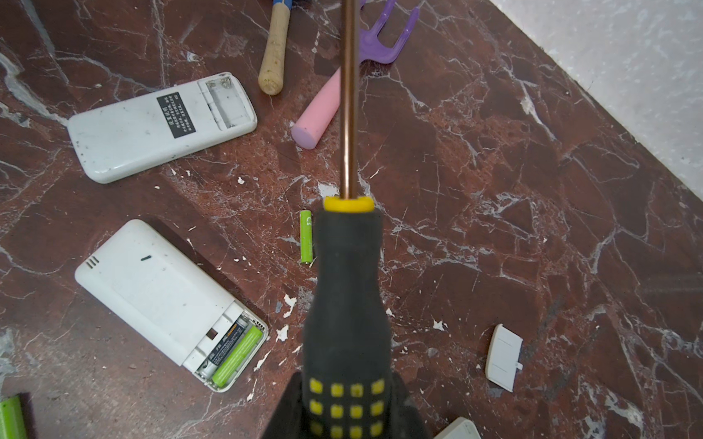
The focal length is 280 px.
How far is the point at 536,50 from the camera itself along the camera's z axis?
40.9 cm

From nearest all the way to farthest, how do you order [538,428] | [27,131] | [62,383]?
1. [62,383]
2. [27,131]
3. [538,428]

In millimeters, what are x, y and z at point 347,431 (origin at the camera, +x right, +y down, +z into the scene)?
(-1, 43, 61)

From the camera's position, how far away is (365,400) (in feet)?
0.20

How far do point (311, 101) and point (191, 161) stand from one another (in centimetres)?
12.6

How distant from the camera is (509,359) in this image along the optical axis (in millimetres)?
273

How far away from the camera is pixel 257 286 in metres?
0.23

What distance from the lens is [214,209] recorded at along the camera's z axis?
0.23 m

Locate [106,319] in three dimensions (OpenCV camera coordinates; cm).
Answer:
(-17.6, 6.7, 19.4)

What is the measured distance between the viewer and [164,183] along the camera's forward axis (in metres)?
0.23

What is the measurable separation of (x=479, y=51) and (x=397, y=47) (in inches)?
4.88

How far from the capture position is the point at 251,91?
0.27 m

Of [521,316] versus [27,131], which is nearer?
[27,131]

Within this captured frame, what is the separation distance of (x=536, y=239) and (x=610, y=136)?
0.22 m

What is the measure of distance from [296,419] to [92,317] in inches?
8.52

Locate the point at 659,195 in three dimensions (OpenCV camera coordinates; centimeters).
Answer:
(42.3, -3.0, 40.4)

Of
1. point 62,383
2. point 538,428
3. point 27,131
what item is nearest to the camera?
point 62,383

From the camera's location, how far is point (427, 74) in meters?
0.34

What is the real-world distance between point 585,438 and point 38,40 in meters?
0.60

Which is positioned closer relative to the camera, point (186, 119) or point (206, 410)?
point (206, 410)

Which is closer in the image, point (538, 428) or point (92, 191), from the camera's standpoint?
point (92, 191)

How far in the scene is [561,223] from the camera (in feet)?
1.12

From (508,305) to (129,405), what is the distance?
0.33 m
